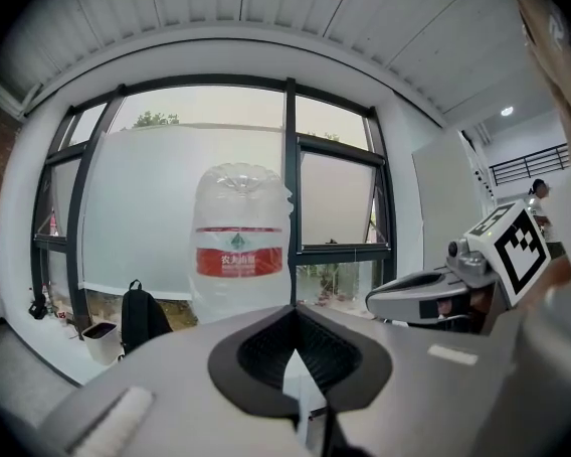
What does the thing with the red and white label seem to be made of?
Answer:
Clear plastic
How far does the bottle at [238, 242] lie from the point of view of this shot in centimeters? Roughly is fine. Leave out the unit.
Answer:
29
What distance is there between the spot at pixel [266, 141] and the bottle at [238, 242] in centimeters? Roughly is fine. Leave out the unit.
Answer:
101
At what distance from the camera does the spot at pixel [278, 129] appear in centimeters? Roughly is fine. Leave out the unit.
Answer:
107
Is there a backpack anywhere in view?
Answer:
Yes, a black backpack is sitting near the window on the left.
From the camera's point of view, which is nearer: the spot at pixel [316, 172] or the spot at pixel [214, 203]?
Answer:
spot at pixel [214, 203]
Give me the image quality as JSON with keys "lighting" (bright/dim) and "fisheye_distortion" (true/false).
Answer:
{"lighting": "bright", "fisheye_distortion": true}
